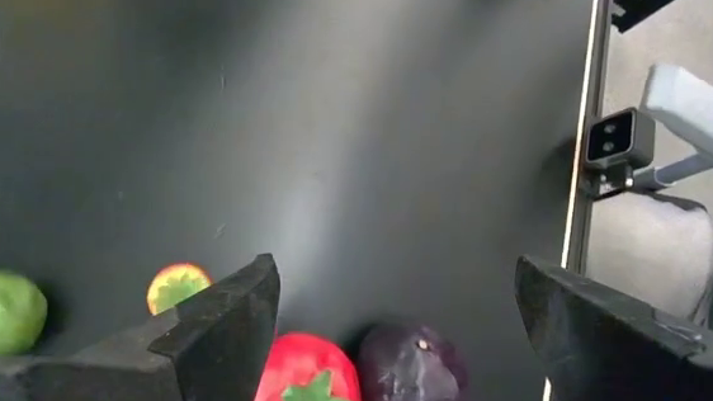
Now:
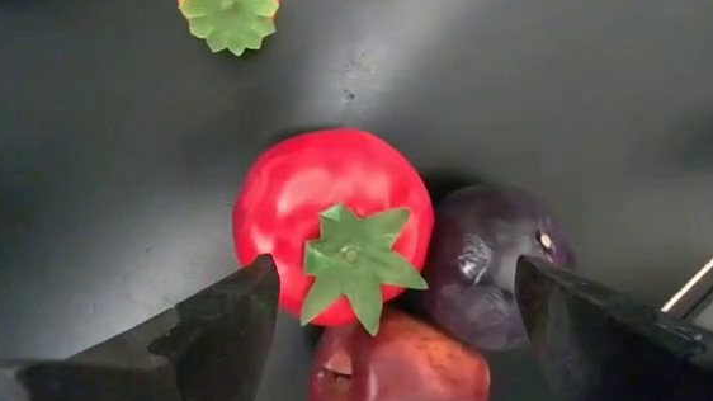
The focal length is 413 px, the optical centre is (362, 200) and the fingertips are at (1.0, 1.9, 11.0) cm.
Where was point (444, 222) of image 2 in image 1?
[362, 362]
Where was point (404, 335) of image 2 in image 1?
out of view
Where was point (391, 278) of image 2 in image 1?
out of view
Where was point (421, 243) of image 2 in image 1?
[352, 381]
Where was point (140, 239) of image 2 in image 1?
out of view
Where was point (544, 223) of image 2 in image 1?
[422, 333]
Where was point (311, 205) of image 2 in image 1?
[274, 393]
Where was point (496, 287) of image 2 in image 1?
[407, 387]
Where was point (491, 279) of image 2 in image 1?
[404, 384]
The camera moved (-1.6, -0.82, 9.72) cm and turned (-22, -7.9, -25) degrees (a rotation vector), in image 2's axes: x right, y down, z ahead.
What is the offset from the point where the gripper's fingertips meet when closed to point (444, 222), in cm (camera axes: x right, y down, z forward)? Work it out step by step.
In image 1: (362, 362)
Lens distortion: small
Corrected for the turn = (362, 362) rotated by (22, 7.9, 25) degrees = (385, 198)
Disparity in x = 385 - 444 = -59 px
Pixels from centre = 385 - 362 = 23 px
Depth = (focal length * move right - pixels from centre * move ahead) / disparity = (413 * (-1.6) - 23 * 9.72) / (-59) = (-660.8 - 223.56) / (-59) = -884.36 / (-59) = 15.0 cm
Right of the camera = (x - centre x) * depth / focal length = (444 - 362) * 15.0 / 413 = 3.0 cm
Down from the camera = (y - centre y) * depth / focal length = (222 - 200) * 15.0 / 413 = 0.8 cm
Offset = (right, down, depth) - fingertips = (3.0, 0.8, 15.0) - (1.0, 1.9, 11.0) = (2.0, -1.1, 4.0) cm
Between the fingers? no
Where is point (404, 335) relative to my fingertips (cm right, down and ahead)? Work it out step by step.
In image 1: out of view, so can't triangulate
Depth: about 14.9 cm
Right of the camera = (x - centre x) * depth / focal length = (404 - 362) * 14.9 / 413 = 1.5 cm
Down from the camera = (y - centre y) * depth / focal length = (335 - 200) * 14.9 / 413 = 4.9 cm
Offset = (right, down, depth) - fingertips = (1.5, 4.9, 14.9) - (1.0, 1.9, 11.0) = (0.5, 3.0, 3.9) cm
Between the fingers? no
